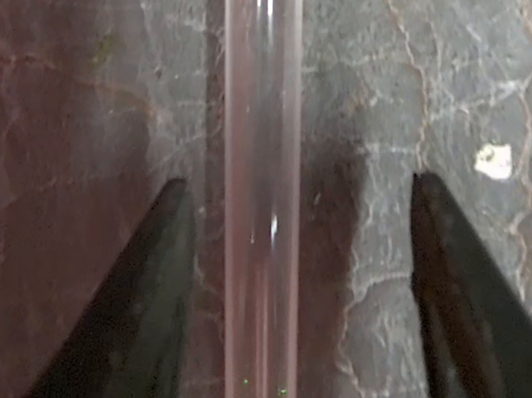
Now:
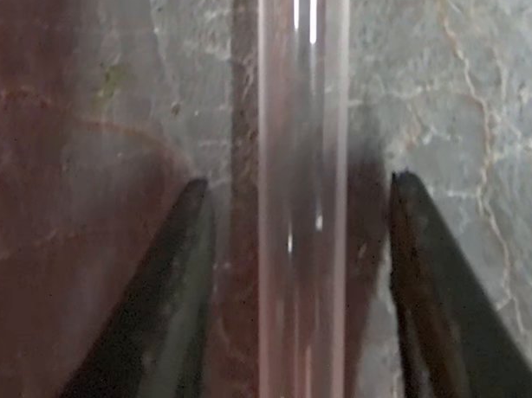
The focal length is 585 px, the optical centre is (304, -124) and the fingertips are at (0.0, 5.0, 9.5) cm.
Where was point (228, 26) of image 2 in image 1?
[203, 2]
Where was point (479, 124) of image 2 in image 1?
[418, 89]
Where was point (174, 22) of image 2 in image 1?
out of view
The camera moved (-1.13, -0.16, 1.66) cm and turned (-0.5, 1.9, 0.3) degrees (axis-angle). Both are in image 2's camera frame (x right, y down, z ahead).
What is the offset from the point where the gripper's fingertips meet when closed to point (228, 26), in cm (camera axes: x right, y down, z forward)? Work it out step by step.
In image 1: (203, 2)
Lens distortion: small
With the camera's turn undone = (203, 2) rotated by (0.5, -1.9, -0.3) degrees = (184, -2)
Parallax in x = 184 - 228 = -44 px
Pixels from centre = 184 - 304 = -120 px
Depth = (focal length · move right - pixels from centre · move ahead) / parallax = (585 · (-1.13) - (-120) · 1.66) / (-44) = (-661.05 - (-199.2)) / (-44) = -461.85 / (-44) = 10.5 cm
Right of the camera ≈ -1.4 cm
Down from the camera ≈ 2.5 cm
From the fingertips = (right, down, depth) - fingertips = (-1.4, 2.5, 10.5) - (0.0, 5.0, 9.5) = (-1.4, -2.5, 1.0) cm
Would the fingertips close on that exact spot? no
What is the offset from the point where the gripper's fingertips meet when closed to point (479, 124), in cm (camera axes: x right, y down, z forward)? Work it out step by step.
In image 1: (418, 89)
Lens distortion: small
With the camera's turn undone = (418, 89) rotated by (0.5, -1.9, -0.3) degrees = (399, 81)
Parallax in x = 399 - 479 = -80 px
Pixels from centre = 399 - 304 = 95 px
Depth = (focal length · move right - pixels from centre · move ahead) / parallax = (585 · (-1.13) - 95 · 1.66) / (-80) = (-661.05 - 157.7) / (-80) = -818.75 / (-80) = 10.2 cm
Right of the camera ≈ 3.0 cm
Down from the camera ≈ 4.0 cm
From the fingertips = (right, down, depth) - fingertips = (3.0, 4.0, 10.2) - (0.0, 5.0, 9.5) = (3.0, -1.0, 0.7) cm
Would the fingertips close on that exact spot? maybe
